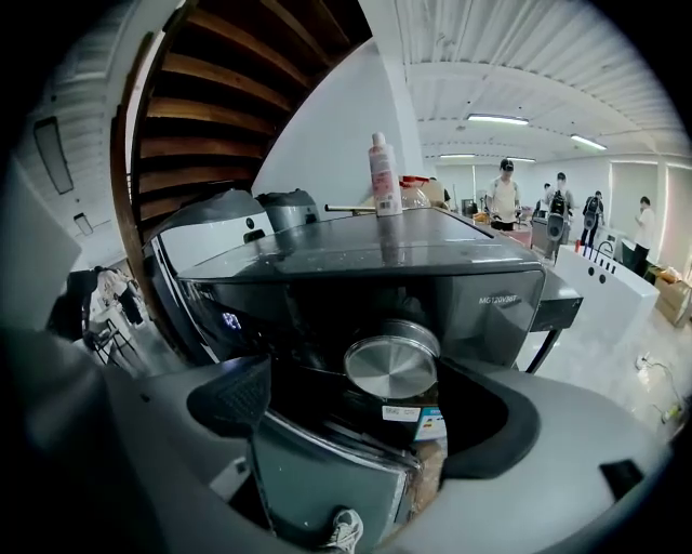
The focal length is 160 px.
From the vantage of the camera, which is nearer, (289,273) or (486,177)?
(289,273)

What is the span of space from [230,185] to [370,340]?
892mm

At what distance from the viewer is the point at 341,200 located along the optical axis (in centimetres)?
148.5

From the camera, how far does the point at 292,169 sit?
4.643 ft

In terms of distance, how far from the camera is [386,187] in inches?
14.61

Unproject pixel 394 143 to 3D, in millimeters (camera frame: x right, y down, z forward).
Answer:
(393, -1158, 1141)

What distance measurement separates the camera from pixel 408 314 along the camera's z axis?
96 mm

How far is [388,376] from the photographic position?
9.8cm

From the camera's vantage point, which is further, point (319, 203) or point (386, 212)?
point (319, 203)

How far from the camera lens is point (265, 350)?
160mm

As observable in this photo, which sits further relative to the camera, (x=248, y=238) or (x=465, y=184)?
(x=465, y=184)

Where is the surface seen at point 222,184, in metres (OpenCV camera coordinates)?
(-0.561, -0.419, 0.564)

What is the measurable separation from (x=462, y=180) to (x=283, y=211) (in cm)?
580.3

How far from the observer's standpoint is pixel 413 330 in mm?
93

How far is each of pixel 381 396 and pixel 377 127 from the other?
5.644ft

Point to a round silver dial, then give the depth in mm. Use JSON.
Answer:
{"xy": [391, 366], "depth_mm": 94}

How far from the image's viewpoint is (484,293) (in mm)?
78

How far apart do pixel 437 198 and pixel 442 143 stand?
4351 millimetres
